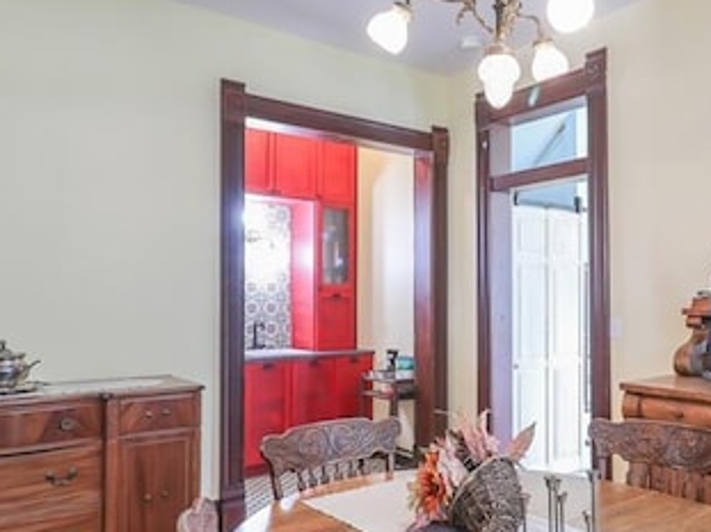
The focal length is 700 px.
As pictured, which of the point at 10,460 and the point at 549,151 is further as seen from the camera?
the point at 549,151

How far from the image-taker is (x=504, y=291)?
4.59 meters

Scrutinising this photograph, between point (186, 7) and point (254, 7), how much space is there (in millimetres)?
360

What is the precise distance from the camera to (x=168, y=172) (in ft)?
12.6

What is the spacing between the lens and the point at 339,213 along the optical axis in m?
6.35

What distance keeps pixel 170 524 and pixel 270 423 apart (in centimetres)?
238

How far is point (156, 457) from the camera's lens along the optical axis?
10.6 feet

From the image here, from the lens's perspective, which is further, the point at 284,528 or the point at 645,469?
the point at 645,469

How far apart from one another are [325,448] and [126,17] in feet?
8.65

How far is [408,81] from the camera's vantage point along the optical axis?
471cm

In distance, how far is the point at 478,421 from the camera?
1.55m

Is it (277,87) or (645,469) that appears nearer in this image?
(645,469)

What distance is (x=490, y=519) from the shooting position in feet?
4.66

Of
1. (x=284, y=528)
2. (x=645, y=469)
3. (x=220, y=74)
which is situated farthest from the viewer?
(x=220, y=74)

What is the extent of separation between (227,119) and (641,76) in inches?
89.1

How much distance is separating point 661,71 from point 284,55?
2.14 metres

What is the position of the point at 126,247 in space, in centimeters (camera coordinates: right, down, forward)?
(-113, -9, 372)

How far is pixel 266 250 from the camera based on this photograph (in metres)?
6.41

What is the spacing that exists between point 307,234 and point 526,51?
2.82 m

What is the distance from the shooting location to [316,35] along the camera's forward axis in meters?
4.24

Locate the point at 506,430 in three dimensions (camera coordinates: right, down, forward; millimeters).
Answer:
(1020, 1104, 4537)

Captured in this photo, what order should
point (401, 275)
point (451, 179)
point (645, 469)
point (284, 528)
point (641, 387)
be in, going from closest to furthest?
1. point (284, 528)
2. point (645, 469)
3. point (641, 387)
4. point (451, 179)
5. point (401, 275)

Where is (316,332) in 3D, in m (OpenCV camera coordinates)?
(-0.31, 0.58, 6.15)
